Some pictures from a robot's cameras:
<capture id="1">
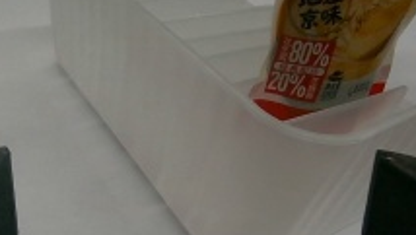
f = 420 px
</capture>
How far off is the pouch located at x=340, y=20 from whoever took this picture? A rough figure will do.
Looks like 0.19 meters.

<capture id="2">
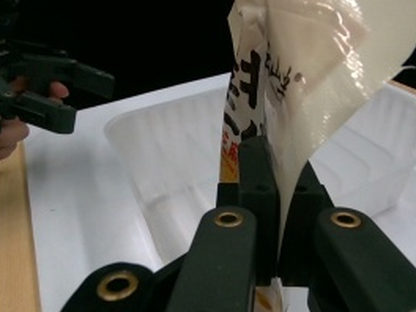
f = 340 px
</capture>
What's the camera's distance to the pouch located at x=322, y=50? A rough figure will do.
Roughly 0.07 meters.

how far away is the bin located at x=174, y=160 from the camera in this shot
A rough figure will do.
It's about 0.32 meters away.

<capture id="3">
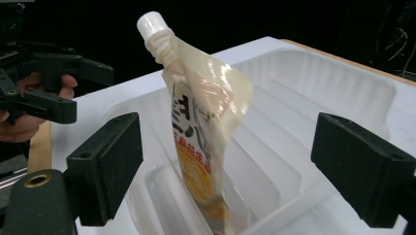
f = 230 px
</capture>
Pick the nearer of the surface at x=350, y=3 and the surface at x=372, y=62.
Should be the surface at x=350, y=3.

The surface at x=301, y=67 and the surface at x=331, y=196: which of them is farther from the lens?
The surface at x=301, y=67 is further.

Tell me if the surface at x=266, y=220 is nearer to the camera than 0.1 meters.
no

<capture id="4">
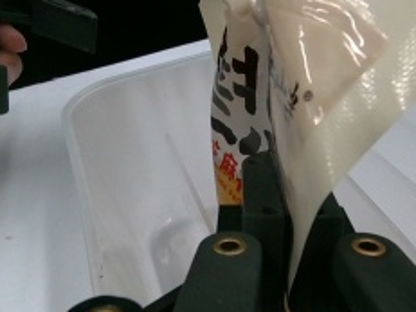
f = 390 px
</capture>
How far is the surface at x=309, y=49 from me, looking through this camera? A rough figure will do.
Its depth is about 0.07 meters.

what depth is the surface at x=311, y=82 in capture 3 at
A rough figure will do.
Its depth is about 0.26 meters.

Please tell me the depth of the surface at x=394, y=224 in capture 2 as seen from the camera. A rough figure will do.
Looks like 0.28 meters.

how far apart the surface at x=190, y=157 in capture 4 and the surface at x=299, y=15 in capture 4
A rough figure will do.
0.14 meters

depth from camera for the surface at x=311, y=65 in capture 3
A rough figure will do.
It's roughly 0.26 meters from the lens.

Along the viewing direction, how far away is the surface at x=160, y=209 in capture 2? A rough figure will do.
Depth: 0.32 meters.

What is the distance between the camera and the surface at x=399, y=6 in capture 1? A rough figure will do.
Its depth is about 0.20 meters.

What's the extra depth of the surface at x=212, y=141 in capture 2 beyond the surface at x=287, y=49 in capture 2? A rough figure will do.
I'd say 0.25 meters.

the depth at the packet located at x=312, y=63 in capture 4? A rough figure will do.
0.07 meters from the camera.

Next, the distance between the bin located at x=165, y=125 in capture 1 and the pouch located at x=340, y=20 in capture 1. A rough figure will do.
About 0.09 meters, straight-line.

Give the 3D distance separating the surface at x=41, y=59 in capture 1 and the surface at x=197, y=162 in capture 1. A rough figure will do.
Around 0.19 meters, point to point.

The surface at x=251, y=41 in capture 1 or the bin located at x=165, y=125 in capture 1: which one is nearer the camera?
It looks like the bin located at x=165, y=125 in capture 1 is nearer.

